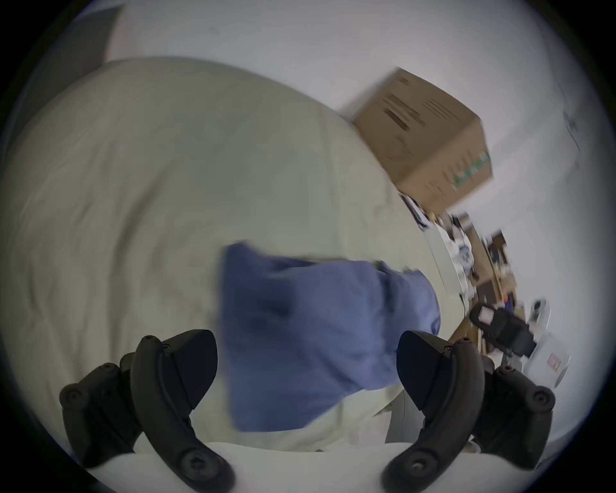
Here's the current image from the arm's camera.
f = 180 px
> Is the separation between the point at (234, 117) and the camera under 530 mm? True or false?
True
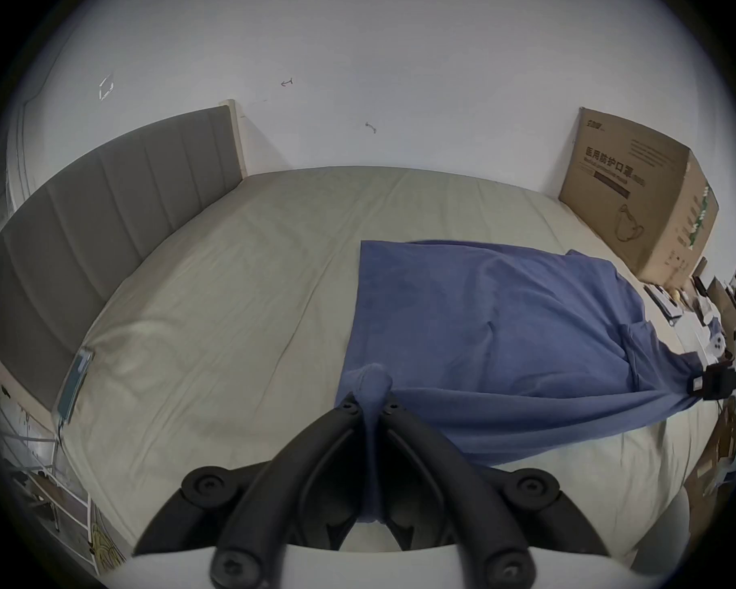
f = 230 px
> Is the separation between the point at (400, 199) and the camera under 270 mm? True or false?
False
